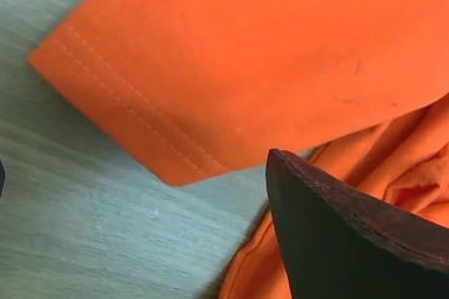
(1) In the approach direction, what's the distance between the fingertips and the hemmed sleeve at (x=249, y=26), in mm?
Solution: 58
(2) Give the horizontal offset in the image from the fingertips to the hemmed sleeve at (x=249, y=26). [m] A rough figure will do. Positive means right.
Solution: 0.04
